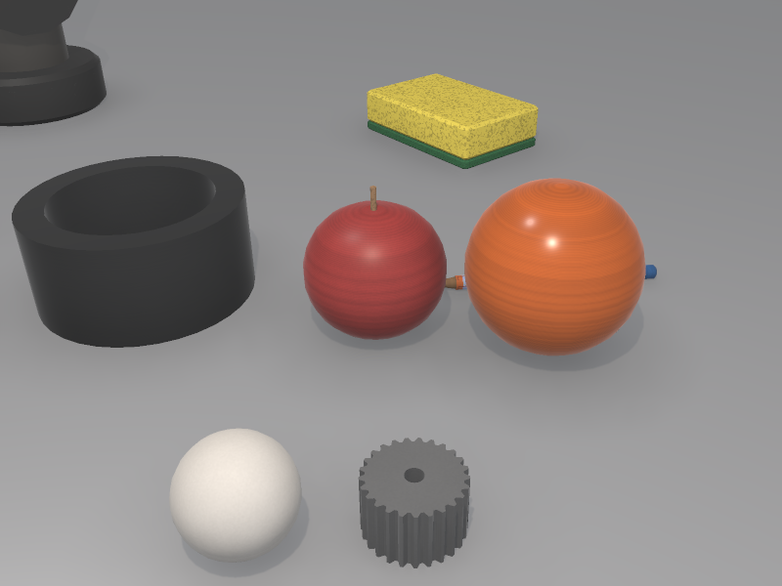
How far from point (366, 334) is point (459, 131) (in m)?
0.216

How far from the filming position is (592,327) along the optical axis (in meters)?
0.304

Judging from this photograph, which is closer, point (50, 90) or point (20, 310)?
point (20, 310)

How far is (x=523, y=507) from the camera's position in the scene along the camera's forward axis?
0.265m

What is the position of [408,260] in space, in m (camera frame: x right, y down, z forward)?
(0.007, -0.013, 0.318)

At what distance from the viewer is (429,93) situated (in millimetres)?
560

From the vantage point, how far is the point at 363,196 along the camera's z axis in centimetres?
48.0

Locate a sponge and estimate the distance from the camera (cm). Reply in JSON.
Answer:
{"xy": [452, 119], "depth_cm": 51.2}

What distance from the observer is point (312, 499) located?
0.269 meters

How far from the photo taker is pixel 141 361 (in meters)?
0.338

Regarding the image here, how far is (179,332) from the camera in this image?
35.1cm

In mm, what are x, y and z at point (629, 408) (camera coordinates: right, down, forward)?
(92, 45, 308)

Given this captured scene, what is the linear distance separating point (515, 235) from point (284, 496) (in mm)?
131

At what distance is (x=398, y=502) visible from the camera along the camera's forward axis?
0.238 meters

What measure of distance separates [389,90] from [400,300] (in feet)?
0.944

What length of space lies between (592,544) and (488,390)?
0.082 meters

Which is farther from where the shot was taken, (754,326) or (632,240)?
(754,326)

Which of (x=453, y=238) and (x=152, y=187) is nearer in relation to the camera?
(x=152, y=187)
